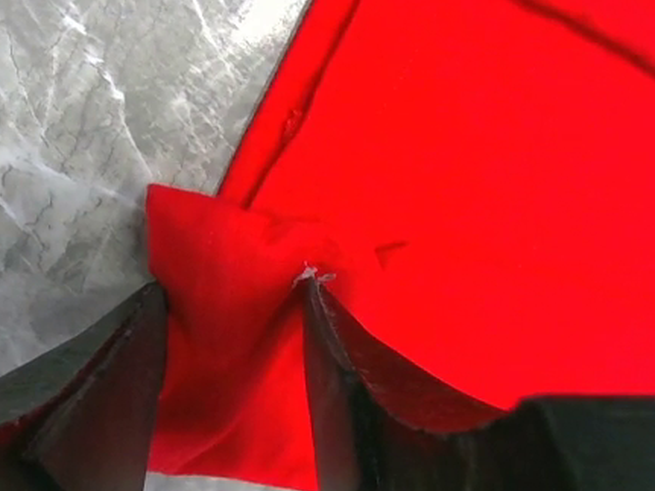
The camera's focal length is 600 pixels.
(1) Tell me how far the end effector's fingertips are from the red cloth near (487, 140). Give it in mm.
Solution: 79
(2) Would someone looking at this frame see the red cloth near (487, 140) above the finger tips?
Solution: yes
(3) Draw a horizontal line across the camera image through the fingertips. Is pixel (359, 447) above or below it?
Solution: below
